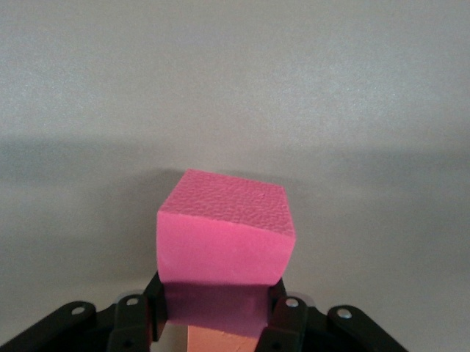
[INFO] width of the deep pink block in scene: 6.0 centimetres.
